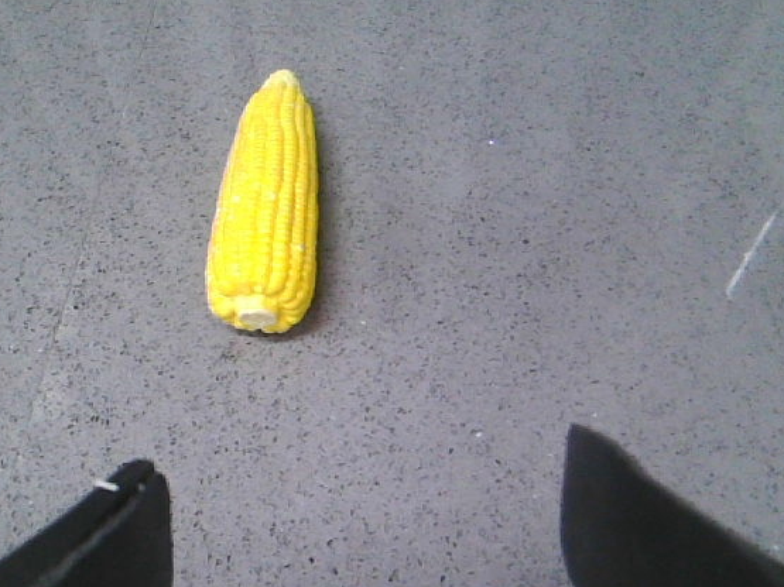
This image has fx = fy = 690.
The left-right offset of the corn near (259, 275) with respect to the end effector is 5 cm left.
The axial distance from the jaws to the corn near (259, 275) is 20 cm.
